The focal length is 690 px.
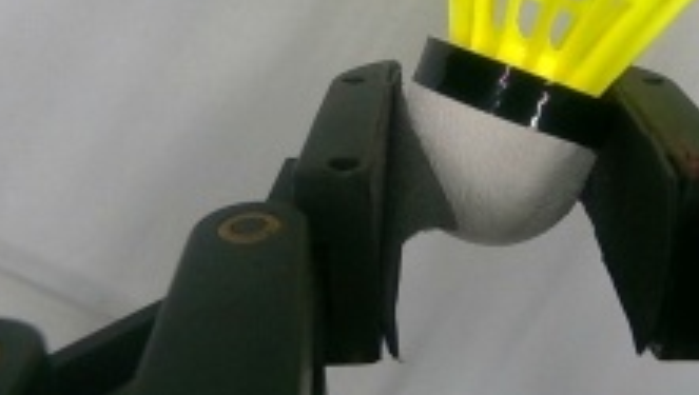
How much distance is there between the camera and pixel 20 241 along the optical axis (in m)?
0.15

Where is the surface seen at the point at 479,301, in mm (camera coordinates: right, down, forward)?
(30, 24, 157)

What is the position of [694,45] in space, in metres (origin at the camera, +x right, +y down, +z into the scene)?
(0.078, -0.034, 0.144)

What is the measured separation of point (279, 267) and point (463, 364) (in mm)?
101

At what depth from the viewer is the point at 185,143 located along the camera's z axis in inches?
5.91

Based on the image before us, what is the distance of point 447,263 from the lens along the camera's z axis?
0.509ft

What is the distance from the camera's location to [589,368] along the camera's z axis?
0.16 m

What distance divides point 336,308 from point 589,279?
0.10 m

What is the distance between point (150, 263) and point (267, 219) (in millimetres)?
84

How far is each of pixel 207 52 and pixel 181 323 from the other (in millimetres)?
93

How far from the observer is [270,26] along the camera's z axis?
0.475 feet

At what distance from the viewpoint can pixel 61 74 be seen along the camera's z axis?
14.7 centimetres

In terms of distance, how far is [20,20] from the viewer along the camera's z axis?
0.477 feet

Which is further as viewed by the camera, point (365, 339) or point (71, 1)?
point (71, 1)

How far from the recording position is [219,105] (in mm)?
148

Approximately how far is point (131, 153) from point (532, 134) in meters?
0.10

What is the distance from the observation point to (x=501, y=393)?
0.16 meters

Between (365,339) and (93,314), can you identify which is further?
(93,314)

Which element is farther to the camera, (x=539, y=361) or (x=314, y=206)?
(x=539, y=361)

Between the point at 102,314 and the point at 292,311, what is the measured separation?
0.345 feet

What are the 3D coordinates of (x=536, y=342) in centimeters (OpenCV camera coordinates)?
(4.4, 3.4, 15.9)
